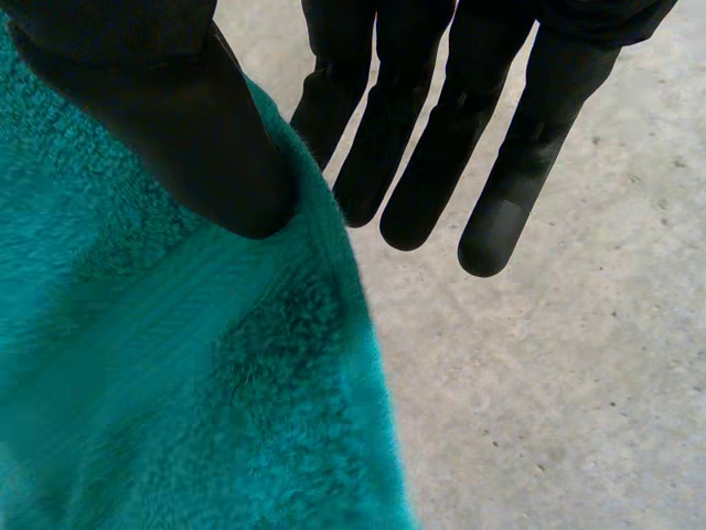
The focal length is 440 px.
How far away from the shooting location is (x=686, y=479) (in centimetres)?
60.7

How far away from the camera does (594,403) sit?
631 millimetres

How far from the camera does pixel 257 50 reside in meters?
0.712

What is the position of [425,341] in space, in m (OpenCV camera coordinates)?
(0.120, 0.127, 0.686)

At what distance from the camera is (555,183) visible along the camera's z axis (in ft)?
2.049

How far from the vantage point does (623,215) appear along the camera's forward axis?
602mm

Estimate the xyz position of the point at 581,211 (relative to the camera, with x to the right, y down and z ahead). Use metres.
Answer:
(0.333, -0.071, 0.619)

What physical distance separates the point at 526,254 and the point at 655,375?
0.245 m

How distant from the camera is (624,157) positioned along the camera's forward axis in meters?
0.599

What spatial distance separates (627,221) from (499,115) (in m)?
0.233

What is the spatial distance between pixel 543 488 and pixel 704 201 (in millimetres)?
469

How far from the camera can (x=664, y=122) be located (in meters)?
0.581

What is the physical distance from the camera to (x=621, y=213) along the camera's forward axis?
60.3 cm

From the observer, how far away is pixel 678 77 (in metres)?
0.574

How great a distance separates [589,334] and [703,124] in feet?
1.034

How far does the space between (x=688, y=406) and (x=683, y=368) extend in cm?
5.6

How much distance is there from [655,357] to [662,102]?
0.351 metres

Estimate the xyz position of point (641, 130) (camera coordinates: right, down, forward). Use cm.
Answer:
(40.1, -17.9, 59.1)
